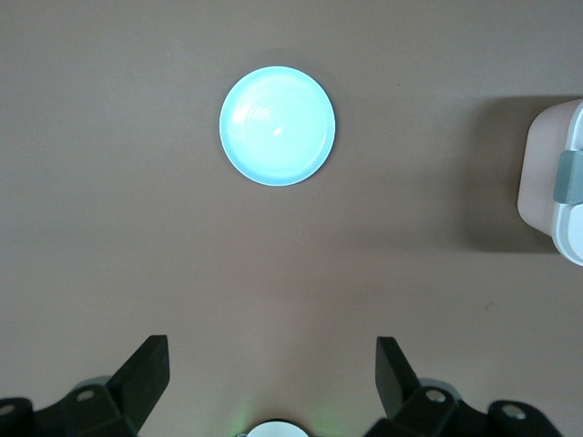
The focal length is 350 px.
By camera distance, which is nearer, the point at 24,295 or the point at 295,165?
the point at 295,165

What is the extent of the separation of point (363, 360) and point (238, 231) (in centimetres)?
34.1

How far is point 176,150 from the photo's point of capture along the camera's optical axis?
0.596 metres

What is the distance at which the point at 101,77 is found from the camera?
0.574 meters

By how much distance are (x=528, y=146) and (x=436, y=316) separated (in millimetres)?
325

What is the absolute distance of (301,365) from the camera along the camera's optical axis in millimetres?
681

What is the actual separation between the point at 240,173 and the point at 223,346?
335 millimetres

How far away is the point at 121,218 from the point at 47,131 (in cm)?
18.8

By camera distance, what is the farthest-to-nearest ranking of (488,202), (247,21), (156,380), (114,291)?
(114,291)
(488,202)
(247,21)
(156,380)

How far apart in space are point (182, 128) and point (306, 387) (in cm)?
53.5

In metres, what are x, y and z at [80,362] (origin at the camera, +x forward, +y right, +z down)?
(0.703, -0.430, 0.282)

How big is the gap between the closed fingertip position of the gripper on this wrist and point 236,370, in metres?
0.583

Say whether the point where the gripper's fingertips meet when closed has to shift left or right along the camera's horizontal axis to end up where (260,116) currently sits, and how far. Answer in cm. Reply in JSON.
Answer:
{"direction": "left", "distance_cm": 4.5}

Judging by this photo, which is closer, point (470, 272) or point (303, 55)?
point (303, 55)

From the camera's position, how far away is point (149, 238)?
634mm

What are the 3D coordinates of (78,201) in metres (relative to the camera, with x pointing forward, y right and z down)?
(0.625, -0.384, -0.037)

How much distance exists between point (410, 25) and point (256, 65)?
0.798 feet

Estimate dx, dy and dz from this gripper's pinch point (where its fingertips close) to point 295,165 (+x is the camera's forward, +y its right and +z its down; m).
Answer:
(0.420, 0.012, -0.157)

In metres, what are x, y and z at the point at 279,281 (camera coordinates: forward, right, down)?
(0.642, -0.028, 0.108)

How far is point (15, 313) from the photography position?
68.4 cm

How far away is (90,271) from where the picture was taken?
65.5 cm

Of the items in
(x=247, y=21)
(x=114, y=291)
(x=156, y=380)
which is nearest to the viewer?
(x=156, y=380)

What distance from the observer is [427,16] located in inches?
20.85

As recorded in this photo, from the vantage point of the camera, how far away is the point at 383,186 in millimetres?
593

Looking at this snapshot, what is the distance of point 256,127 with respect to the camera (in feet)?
1.879

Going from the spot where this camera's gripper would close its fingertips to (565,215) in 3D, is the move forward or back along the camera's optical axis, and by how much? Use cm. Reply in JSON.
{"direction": "forward", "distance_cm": 27.4}
